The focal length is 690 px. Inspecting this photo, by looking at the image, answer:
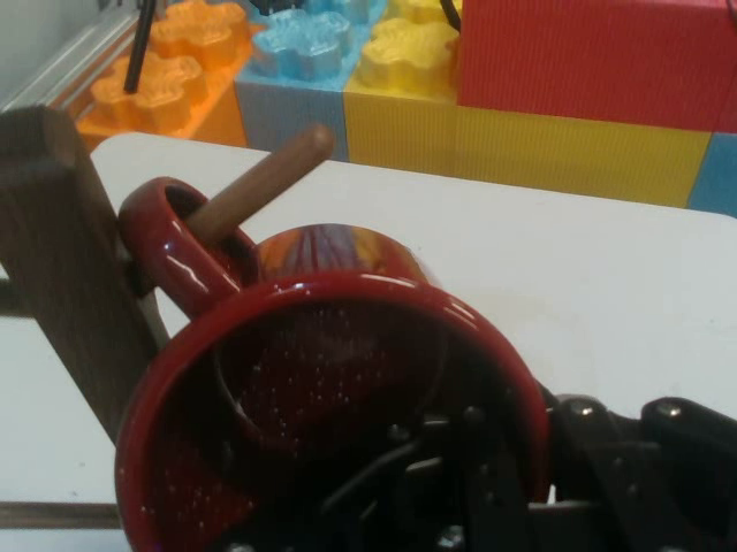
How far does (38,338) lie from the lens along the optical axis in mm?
527

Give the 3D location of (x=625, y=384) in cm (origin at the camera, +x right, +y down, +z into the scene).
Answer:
(17.5, 7.5, 47.9)

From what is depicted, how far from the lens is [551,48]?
2.663 ft

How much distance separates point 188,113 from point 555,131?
46.7 centimetres

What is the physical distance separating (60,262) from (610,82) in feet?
2.59

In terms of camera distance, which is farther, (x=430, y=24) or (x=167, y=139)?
(x=430, y=24)

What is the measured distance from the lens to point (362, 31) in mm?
1028

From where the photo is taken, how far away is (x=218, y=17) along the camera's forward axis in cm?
99.7

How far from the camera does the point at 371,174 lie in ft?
2.12

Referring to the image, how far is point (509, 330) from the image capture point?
515 mm

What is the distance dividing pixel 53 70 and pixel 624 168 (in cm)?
73.1

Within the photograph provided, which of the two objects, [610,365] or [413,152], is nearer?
[610,365]

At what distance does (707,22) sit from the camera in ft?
2.45

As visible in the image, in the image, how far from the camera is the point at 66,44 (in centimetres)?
92.4

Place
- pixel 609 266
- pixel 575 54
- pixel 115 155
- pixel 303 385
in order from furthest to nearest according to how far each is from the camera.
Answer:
pixel 575 54 → pixel 115 155 → pixel 609 266 → pixel 303 385

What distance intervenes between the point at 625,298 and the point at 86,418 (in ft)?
1.31

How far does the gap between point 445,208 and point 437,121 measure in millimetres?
344

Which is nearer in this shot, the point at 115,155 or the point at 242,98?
the point at 115,155

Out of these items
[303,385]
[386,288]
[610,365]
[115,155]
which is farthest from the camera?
[115,155]

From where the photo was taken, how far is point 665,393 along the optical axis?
1.549 ft

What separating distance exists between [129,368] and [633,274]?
18.07 inches

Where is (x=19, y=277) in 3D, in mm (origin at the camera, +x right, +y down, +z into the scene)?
(-74, 1, 149)

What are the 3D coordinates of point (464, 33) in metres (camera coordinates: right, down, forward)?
(0.112, -0.285, 0.826)
